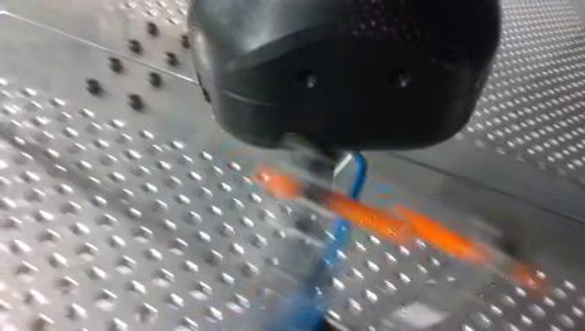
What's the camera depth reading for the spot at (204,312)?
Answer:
roughly 0.210 metres
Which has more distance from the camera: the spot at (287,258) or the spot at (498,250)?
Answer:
the spot at (498,250)
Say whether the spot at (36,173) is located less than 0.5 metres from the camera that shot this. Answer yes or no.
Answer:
yes
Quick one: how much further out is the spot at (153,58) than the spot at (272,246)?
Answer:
roughly 0.085 metres
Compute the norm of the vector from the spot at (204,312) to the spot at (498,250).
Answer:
roughly 0.204 metres
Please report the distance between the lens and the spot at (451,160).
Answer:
roughly 0.346 metres
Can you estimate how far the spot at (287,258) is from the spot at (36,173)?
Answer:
roughly 0.151 metres
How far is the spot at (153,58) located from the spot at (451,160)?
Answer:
roughly 0.254 metres
